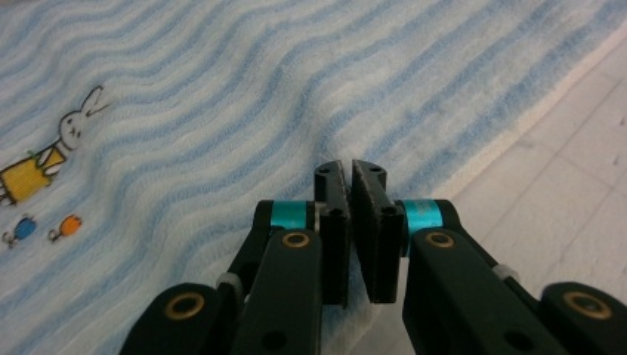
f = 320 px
Operator: Guess how far the spot at (385, 326) is from the lens. Tell me briefly.
Robot: Roughly 3.3 inches.
Operator: Work out how far the spot at (438, 96) is from the camera's viewpoint. Tell me briefly.
Robot: Maybe 5.2 inches.
Operator: dist the spot at (326, 42) to the spot at (259, 182)? Tell me briefly.
Robot: Roughly 3.3 inches in a straight line.
